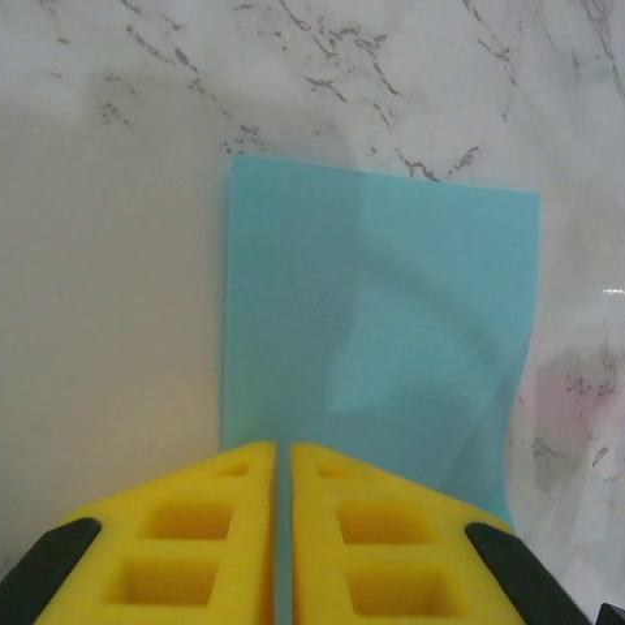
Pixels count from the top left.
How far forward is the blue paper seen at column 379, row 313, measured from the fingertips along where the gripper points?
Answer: 2.6 centimetres
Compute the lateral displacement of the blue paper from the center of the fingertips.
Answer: 2.0 centimetres right
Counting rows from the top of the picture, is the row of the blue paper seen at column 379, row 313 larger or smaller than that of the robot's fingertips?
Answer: smaller
